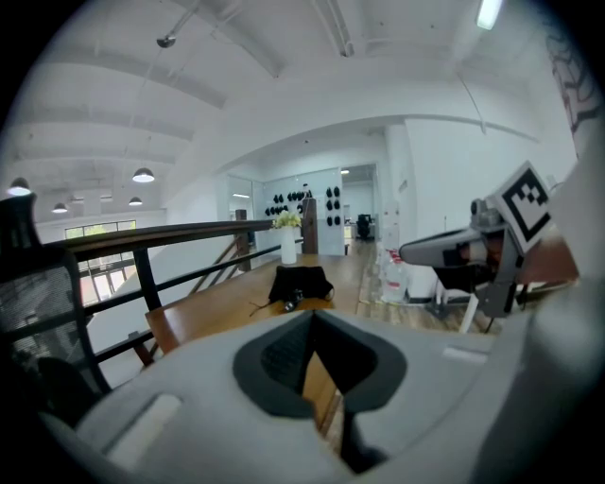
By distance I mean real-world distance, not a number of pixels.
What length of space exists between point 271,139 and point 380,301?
110.81 inches

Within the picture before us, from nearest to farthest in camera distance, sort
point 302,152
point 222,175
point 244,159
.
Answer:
point 244,159 < point 222,175 < point 302,152

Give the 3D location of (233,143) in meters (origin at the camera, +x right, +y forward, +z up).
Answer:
(-1.435, 2.218, 1.863)

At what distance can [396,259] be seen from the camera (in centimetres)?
175.8

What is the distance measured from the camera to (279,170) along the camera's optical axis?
4044mm

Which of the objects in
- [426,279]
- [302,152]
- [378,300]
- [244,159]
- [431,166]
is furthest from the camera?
[302,152]

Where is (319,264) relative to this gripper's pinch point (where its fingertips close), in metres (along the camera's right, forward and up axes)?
(0.057, 0.764, -0.091)

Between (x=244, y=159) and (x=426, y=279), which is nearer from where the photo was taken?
(x=426, y=279)

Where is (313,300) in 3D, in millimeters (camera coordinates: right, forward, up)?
(17, 467, -203)

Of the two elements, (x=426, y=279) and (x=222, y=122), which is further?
(x=222, y=122)

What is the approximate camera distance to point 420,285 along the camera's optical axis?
1.476m

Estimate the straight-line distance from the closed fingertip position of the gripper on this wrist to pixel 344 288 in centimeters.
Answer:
46.6

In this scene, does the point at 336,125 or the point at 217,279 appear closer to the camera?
the point at 336,125

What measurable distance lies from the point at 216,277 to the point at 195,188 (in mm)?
2687

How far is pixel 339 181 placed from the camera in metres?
3.543

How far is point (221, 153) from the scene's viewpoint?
7.818ft

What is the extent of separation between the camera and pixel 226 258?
2211 millimetres

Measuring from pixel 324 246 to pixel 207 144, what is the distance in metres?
3.977

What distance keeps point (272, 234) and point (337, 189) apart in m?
2.294

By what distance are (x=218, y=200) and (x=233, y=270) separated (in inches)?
73.76

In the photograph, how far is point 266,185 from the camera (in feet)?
14.600

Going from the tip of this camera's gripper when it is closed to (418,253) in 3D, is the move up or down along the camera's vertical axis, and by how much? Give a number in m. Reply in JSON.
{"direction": "up", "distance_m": 0.038}

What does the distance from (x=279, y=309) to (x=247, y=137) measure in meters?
2.778

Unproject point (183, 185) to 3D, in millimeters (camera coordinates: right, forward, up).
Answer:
(-3660, 3253, 1625)

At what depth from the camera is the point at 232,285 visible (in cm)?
59.4

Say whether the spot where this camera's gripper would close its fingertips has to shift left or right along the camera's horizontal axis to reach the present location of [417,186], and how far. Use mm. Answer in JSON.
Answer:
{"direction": "right", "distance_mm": 1188}

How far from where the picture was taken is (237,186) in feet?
12.074
